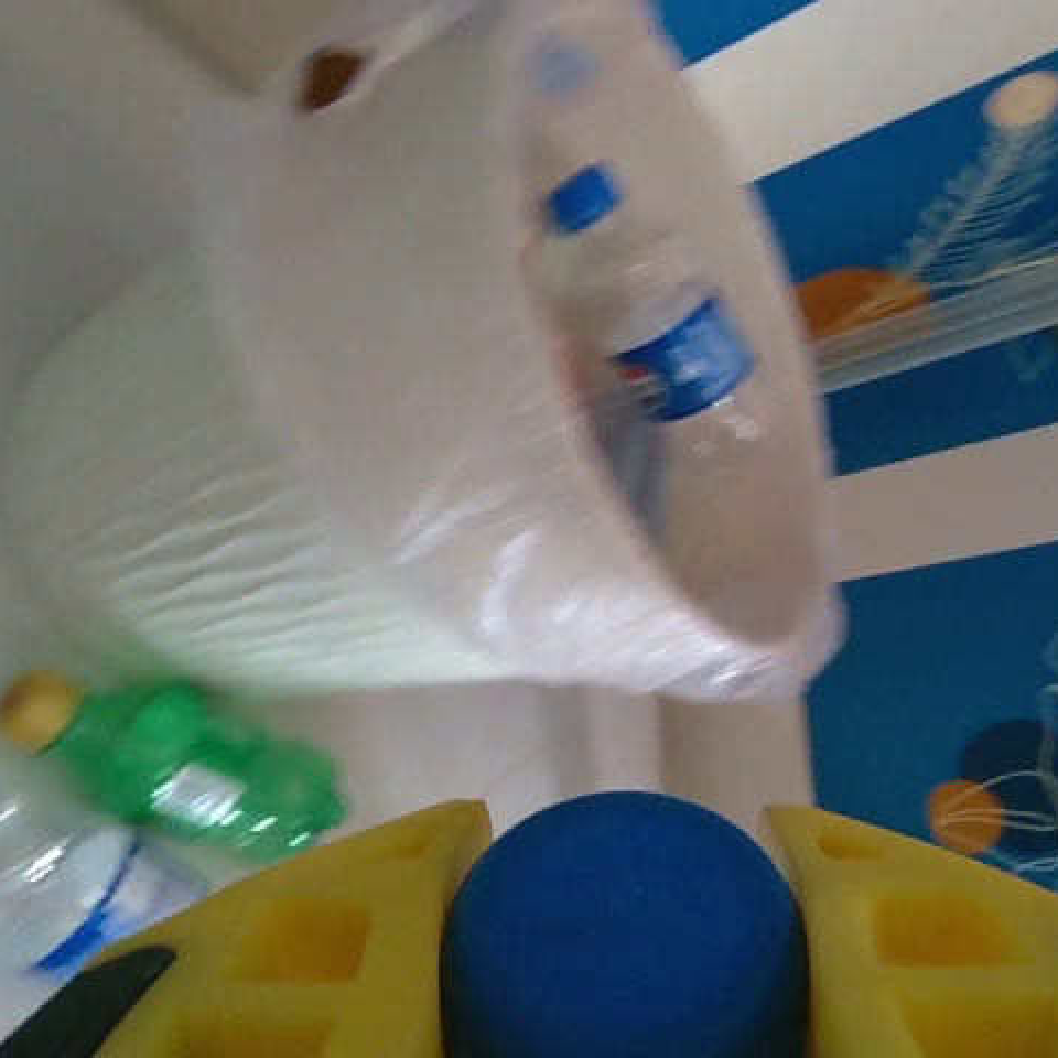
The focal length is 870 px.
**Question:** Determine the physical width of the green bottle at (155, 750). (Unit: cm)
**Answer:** 5.8 cm.

